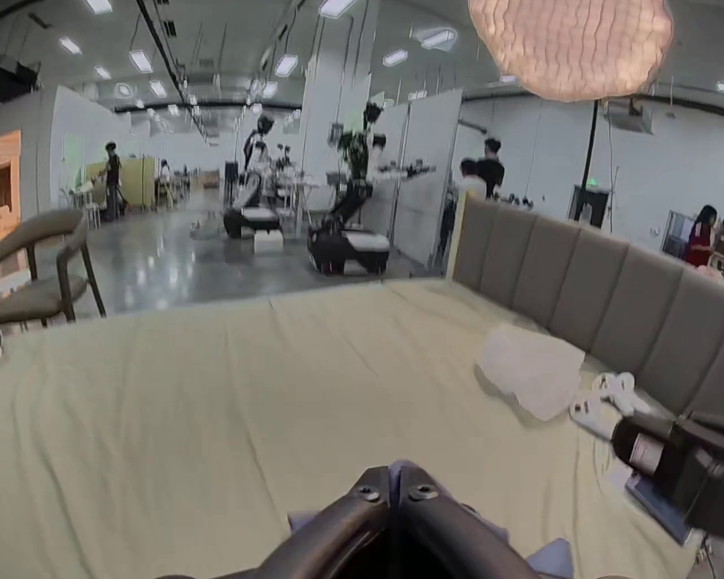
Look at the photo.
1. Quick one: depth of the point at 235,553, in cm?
Roughly 25.7 cm.
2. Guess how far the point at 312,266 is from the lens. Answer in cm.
Its depth is about 296.3 cm.
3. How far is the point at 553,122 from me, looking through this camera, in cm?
Roughly 564.4 cm from the viewpoint.
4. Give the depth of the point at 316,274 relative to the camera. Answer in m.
Around 2.766 m.
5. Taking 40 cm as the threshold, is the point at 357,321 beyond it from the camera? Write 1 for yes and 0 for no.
1
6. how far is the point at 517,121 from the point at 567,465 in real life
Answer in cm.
Estimated: 824.3 cm.
